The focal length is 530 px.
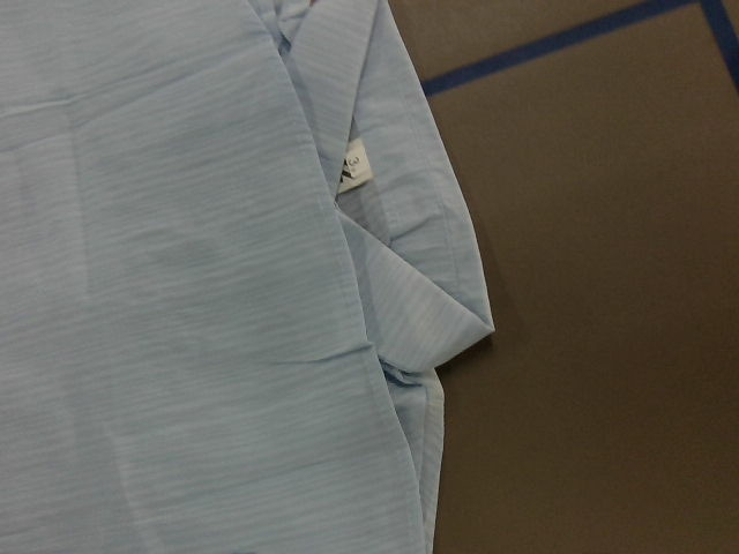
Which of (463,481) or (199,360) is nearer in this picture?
(463,481)

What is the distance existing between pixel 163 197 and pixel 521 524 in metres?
0.258

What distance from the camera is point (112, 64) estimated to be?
326 millimetres

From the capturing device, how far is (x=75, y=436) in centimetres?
30.2

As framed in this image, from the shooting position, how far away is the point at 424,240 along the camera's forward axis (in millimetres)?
279

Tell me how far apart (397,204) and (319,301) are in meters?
0.067

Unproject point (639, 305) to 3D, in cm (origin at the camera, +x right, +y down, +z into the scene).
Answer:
(13.1, 1.5, 26.0)

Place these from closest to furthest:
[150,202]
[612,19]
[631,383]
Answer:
[631,383] → [612,19] → [150,202]

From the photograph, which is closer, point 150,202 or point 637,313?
point 637,313

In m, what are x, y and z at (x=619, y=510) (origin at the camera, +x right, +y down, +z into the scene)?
(0.117, 0.111, 0.251)

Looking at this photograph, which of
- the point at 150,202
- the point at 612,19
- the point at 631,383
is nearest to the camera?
the point at 631,383

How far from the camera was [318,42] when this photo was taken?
0.986ft

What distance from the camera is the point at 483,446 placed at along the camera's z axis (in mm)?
265

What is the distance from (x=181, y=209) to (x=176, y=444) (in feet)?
0.429

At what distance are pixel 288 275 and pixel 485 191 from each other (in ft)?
0.375

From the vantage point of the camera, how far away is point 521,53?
11.17 inches

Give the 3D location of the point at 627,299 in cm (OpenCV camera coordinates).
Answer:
(12.5, 1.2, 26.1)

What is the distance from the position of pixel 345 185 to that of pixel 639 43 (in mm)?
168

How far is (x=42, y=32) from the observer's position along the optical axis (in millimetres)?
339

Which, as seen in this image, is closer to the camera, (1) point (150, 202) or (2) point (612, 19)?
(2) point (612, 19)

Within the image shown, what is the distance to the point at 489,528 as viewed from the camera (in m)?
0.261

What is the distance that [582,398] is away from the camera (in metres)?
0.259

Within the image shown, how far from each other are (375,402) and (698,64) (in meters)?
0.236
